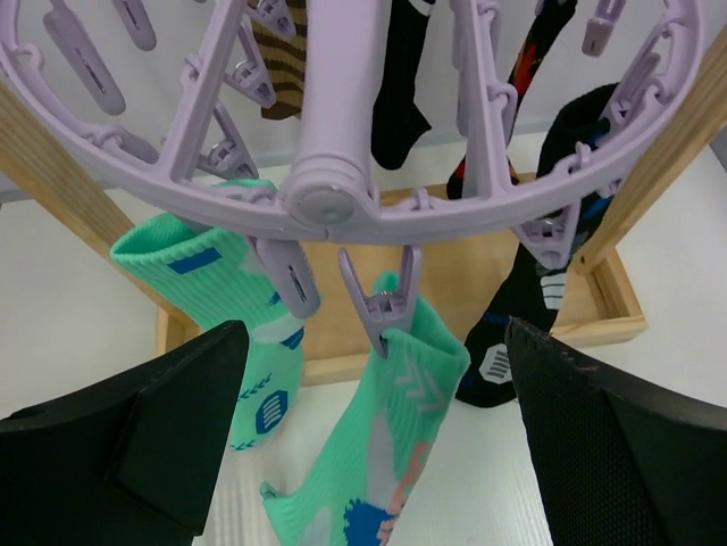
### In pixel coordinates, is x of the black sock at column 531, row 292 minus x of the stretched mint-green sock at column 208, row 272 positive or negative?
positive

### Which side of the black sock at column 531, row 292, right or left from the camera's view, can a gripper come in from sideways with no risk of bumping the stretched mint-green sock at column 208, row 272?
right

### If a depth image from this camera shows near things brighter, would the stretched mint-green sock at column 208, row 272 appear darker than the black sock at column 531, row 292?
no

